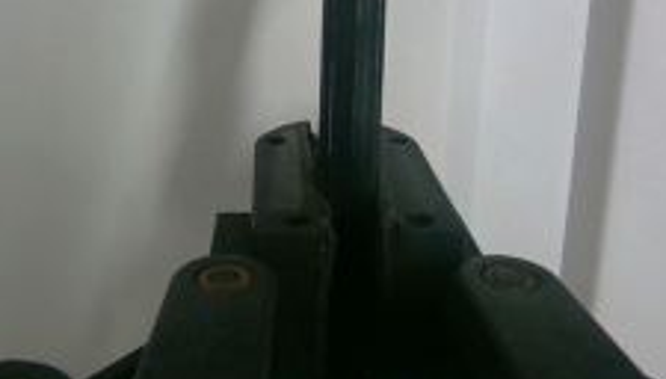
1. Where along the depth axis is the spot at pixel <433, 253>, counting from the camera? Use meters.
0.080
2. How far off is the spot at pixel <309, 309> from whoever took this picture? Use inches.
3.1
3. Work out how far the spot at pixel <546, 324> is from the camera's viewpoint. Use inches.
2.7
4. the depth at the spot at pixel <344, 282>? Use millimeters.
88
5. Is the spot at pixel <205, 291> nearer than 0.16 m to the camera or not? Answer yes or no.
Yes
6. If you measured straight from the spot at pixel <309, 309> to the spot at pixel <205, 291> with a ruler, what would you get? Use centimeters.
1.4
